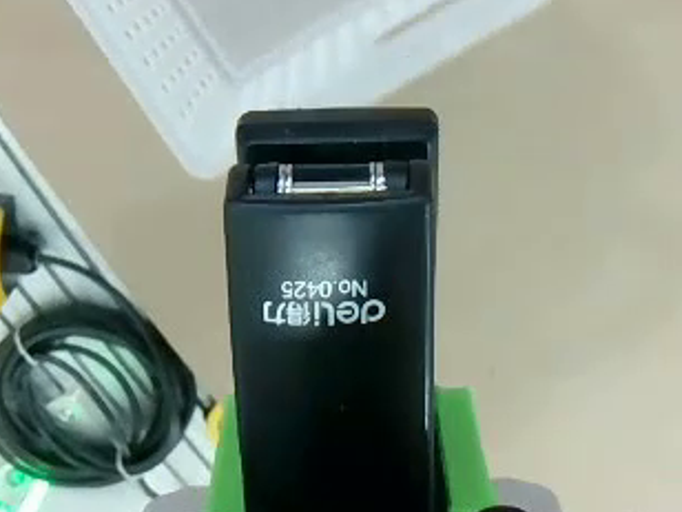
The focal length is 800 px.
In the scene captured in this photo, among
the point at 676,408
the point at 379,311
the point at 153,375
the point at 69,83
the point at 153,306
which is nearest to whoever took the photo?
the point at 379,311

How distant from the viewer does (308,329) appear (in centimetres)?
10.0

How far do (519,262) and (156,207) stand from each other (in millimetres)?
180

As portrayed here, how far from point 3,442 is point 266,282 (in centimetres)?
55.7

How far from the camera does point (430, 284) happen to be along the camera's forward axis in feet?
0.329

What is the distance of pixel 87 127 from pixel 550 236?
0.750ft

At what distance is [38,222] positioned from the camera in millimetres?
537

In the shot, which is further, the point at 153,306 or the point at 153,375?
the point at 153,375

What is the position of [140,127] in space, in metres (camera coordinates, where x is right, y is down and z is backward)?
(-0.093, -0.059, -0.363)

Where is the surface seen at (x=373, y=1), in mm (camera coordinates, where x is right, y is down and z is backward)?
(14, -108, -330)

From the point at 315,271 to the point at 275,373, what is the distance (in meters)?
0.014

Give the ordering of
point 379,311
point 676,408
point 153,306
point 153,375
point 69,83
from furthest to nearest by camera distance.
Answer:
point 153,375 > point 676,408 > point 153,306 > point 69,83 > point 379,311

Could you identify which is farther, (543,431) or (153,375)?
(153,375)

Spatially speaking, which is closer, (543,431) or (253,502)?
(253,502)

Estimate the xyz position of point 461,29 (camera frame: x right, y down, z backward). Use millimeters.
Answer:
(42, -78, -270)

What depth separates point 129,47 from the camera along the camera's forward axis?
0.921ft

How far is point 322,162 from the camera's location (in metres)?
0.110

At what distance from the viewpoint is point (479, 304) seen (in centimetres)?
40.4

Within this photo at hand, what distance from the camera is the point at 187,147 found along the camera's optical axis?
28.9cm

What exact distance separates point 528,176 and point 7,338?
1.302ft

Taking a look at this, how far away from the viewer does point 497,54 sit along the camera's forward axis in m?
0.345

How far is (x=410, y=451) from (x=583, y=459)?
0.384 metres

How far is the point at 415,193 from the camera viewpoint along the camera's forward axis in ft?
0.327
